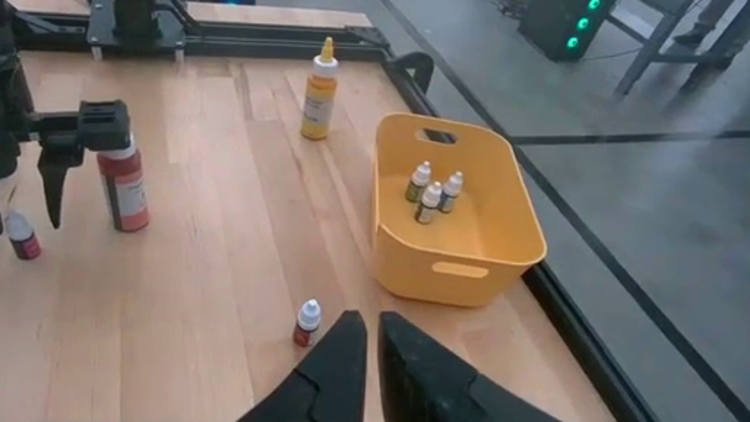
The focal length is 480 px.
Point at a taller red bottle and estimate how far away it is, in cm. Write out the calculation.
Location: (117, 161)
Endpoints: (106, 190), (142, 181)
Span in pixels = sqrt((142 - 106)^2 + (190 - 181)^2) = 37 px
Physical span: about 3.2 cm
Distance from the camera = focal length * physical span / span in pixels = 480 * 3.2 / 37 = 41.5 cm
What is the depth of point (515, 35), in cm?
342.2
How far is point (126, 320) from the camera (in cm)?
37.9
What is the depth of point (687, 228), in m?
2.05
